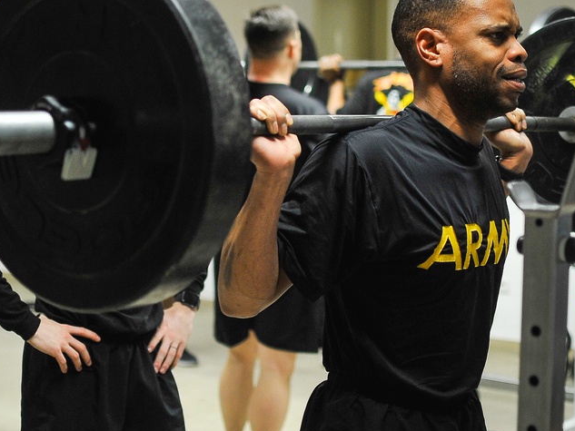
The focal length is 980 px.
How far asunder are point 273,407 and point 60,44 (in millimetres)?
2337

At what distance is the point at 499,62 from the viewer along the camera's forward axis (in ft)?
5.40

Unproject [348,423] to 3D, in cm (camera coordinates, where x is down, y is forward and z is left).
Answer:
(34, 163, -10)

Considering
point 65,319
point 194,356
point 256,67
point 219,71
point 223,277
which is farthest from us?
point 194,356

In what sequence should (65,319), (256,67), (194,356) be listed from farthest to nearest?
(194,356) → (256,67) → (65,319)

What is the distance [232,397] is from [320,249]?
2.05m

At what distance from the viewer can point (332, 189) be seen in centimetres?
156

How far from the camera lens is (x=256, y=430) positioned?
3.37 metres

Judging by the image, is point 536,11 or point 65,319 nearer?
point 65,319

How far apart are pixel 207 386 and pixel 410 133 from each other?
3382 mm

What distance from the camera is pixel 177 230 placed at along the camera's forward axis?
113 centimetres

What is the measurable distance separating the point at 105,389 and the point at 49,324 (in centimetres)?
19

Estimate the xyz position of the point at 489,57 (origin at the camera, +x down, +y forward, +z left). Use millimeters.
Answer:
(-266, 1646, -339)

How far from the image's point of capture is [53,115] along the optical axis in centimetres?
114

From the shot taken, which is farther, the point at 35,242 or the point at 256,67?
the point at 256,67

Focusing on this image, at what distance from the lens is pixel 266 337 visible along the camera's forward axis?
3385mm

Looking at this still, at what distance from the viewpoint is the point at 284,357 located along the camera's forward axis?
3.41 meters

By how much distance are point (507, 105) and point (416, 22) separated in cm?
21

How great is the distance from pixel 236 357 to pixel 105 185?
2.37 meters

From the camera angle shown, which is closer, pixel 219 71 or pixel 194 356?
pixel 219 71

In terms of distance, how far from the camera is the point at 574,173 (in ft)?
5.53

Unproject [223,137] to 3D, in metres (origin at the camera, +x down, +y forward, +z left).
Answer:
(-0.09, 1.11, 0.07)

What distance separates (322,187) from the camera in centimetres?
157
